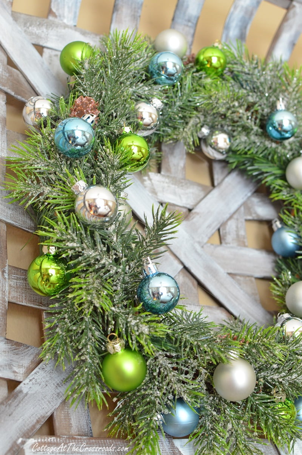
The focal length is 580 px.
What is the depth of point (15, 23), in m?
0.663
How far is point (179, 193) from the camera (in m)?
0.721
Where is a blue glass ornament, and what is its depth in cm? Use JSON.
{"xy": [157, 290], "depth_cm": 52.9}
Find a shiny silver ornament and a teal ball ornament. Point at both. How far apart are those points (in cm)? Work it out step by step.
Shiny silver ornament: pixel (94, 204), depth ≈ 51.6 cm
Teal ball ornament: pixel (74, 137), depth ≈ 54.4 cm
Difference across the image ≈ 6.8 cm
Depth difference = 54.4 − 51.6 = 2.8 cm
Distance = √(difference across the image² + depth difference²) = √(6.8² + 2.8²) = 7.4 cm
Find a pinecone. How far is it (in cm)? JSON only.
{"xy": [85, 107], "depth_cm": 58.9}
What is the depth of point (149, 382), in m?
0.545
